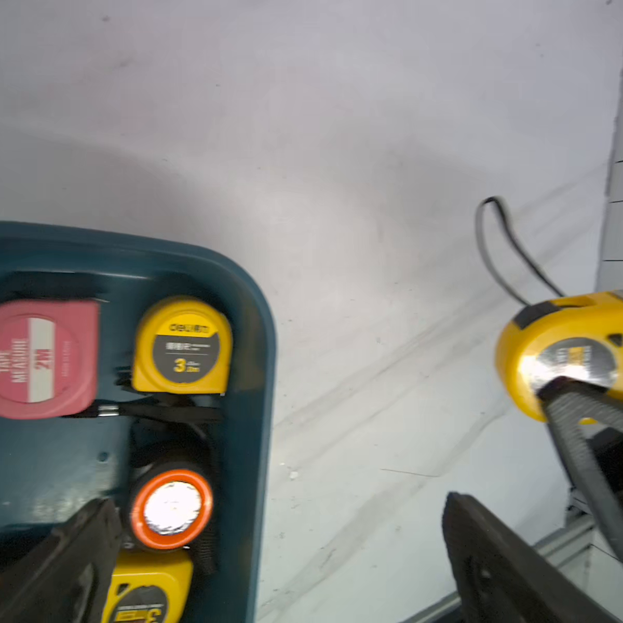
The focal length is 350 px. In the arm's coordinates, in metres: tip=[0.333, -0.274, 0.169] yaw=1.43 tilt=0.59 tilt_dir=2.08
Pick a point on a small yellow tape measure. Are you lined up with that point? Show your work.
Small yellow tape measure: pixel (182, 334)
Spot straight below the gripper: (168, 382)
Gap right in the image ≈ 0.009 m
Gap up in the image ≈ 0.025 m
Image right, in the arm's axes = (cos(yaw), sin(yaw)) = (cos(1.43), sin(1.43)) = (0.140, 0.990)
Image up, in the arm's axes = (-sin(yaw), cos(yaw)) = (-0.990, 0.140)
Move = gap right × image right + gap up × image up = 0.009 × (0.140, 0.990) + 0.025 × (-0.990, 0.140) = (-0.023, 0.012) m
Target = tip + move = (0.333, -0.274) + (-0.023, 0.012) = (0.310, -0.262) m
Length of the move = √((-0.023)² + 0.012²) = 0.026 m
Lined up (within 0.02 m)? 0.026 ≥ 0.02, so no
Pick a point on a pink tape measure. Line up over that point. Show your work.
Pink tape measure: pixel (30, 344)
Spot straight below the gripper: (168, 382)
Gap right in the image ≈ -0.065 m
Gap up in the image ≈ 0.026 m
Image right, in the arm's axes = (cos(yaw), sin(yaw)) = (cos(1.43), sin(1.43)) = (0.140, 0.990)
Image up, in the arm's axes = (-sin(yaw), cos(yaw)) = (-0.990, 0.140)
Move = gap right × image right + gap up × image up = -0.065 × (0.140, 0.990) + 0.026 × (-0.990, 0.140) = (-0.035, -0.061) m
Target = tip + move = (0.333, -0.274) + (-0.035, -0.061) = (0.298, -0.335) m
Length of the move = √((-0.035)² + (-0.061)²) = 0.070 m
Already lined up (within 0.02 m)? 0.070 ≥ 0.02, so no
